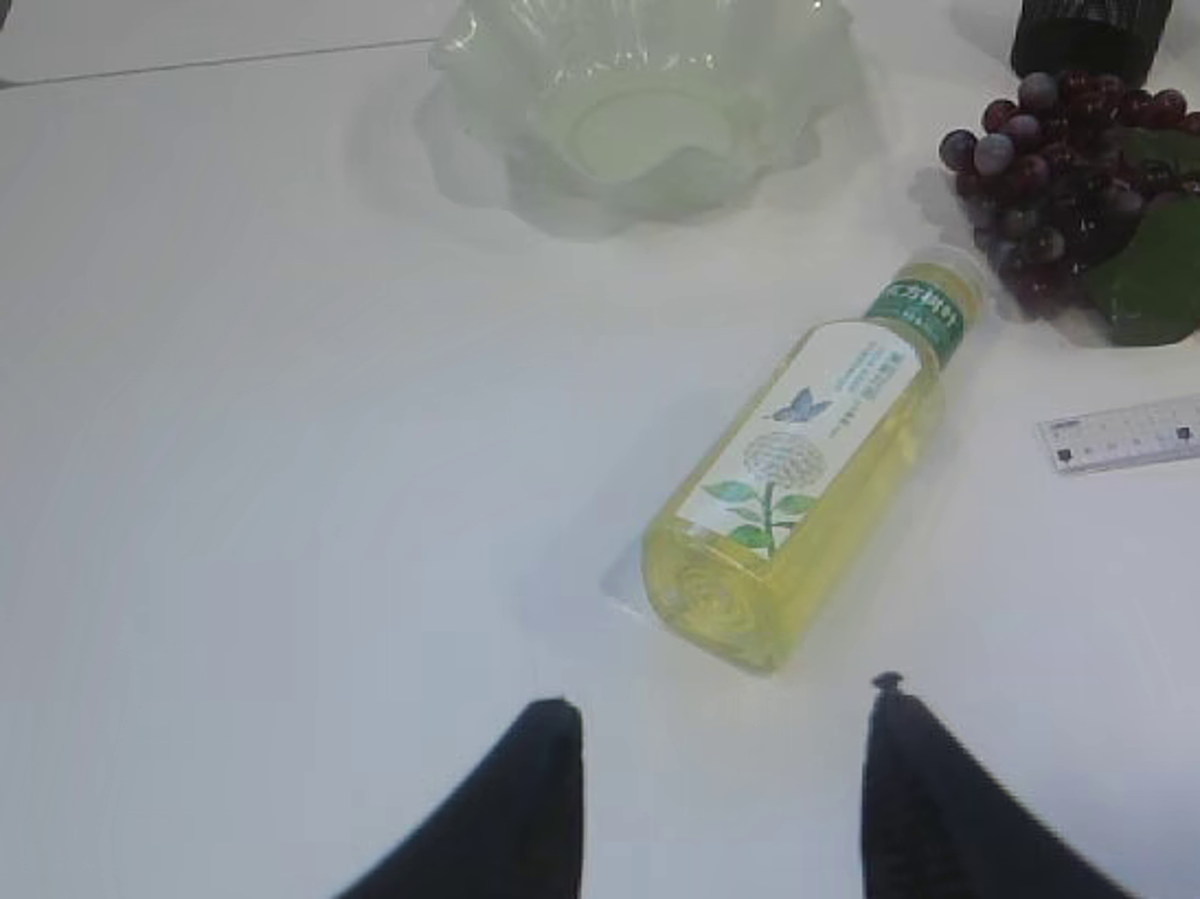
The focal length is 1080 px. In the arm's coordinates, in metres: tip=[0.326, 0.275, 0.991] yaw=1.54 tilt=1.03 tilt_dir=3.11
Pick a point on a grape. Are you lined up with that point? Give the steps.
Grape: pixel (997, 152)
Where the gripper would land, going straight down: below the picture
Offset right in the picture ≈ 0.130 m
Offset up in the picture ≈ 0.382 m
Picture right, in the arm's axes = (cos(yaw), sin(yaw)) = (cos(1.54), sin(1.54)) = (0.031, 1.000)
Picture up, in the arm's axes = (-sin(yaw), cos(yaw)) = (-1.000, 0.031)
Move = offset right * picture right + offset up * picture up = 0.130 * (0.031, 1.000) + 0.382 * (-1.000, 0.031) = (-0.378, 0.142) m
Goal = tip + move = (0.326, 0.275) + (-0.378, 0.142) = (-0.052, 0.417) m
Distance to move = sqrt((-0.378)^2 + 0.142^2) = 0.404 m
Lined up (within 0.02 m)? 0.404 >= 0.02, so no
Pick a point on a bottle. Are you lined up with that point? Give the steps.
Bottle: pixel (749, 549)
Where the gripper would land, going straight down: below the picture
Offset right in the picture ≈ 0.013 m
Offset up in the picture ≈ 0.154 m
Picture right, in the arm's axes = (cos(yaw), sin(yaw)) = (cos(1.54), sin(1.54)) = (0.031, 1.000)
Picture up, in the arm's axes = (-sin(yaw), cos(yaw)) = (-1.000, 0.031)
Move = offset right * picture right + offset up * picture up = 0.013 * (0.031, 1.000) + 0.154 * (-1.000, 0.031) = (-0.154, 0.018) m
Goal = tip + move = (0.326, 0.275) + (-0.154, 0.018) = (0.172, 0.293) m
Distance to move = sqrt((-0.154)^2 + 0.018^2) = 0.155 m
Lined up (within 0.02 m)? 0.155 >= 0.02, so no
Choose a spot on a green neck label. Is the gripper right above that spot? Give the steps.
Green neck label: pixel (909, 301)
Where the gripper would land, going straight down: below the picture
Offset right in the picture ≈ 0.082 m
Offset up in the picture ≈ 0.288 m
Picture right, in the arm's axes = (cos(yaw), sin(yaw)) = (cos(1.54), sin(1.54)) = (0.031, 1.000)
Picture up, in the arm's axes = (-sin(yaw), cos(yaw)) = (-1.000, 0.031)
Move = offset right * picture right + offset up * picture up = 0.082 * (0.031, 1.000) + 0.288 * (-1.000, 0.031) = (-0.285, 0.091) m
Goal = tip + move = (0.326, 0.275) + (-0.285, 0.091) = (0.041, 0.366) m
Distance to move = sqrt((-0.285)^2 + 0.091^2) = 0.299 m
Lined up (within 0.02 m)? 0.299 >= 0.02, so no
